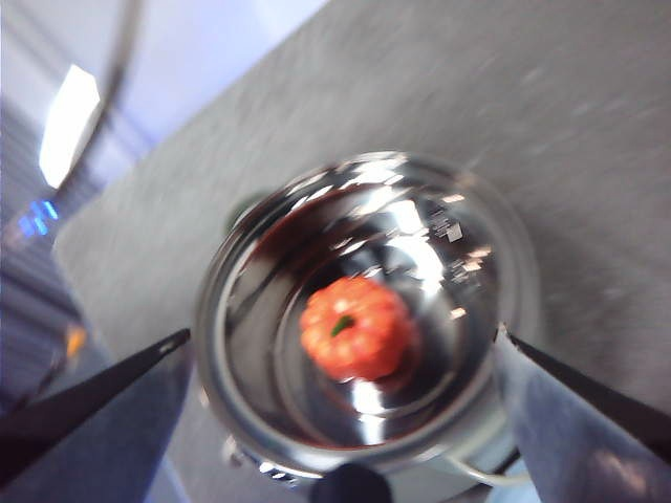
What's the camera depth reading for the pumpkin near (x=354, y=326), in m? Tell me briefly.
Approximately 0.333 metres.

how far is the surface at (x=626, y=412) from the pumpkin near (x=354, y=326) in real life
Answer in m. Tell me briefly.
Around 0.250 metres, point to point.

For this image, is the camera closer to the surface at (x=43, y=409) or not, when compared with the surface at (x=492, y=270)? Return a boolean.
True

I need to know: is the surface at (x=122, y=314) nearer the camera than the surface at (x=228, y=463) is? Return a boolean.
False

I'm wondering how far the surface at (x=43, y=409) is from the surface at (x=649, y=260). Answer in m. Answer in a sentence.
They're about 0.432 metres apart.

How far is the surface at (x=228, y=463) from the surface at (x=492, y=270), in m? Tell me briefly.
Looks like 0.291 metres.

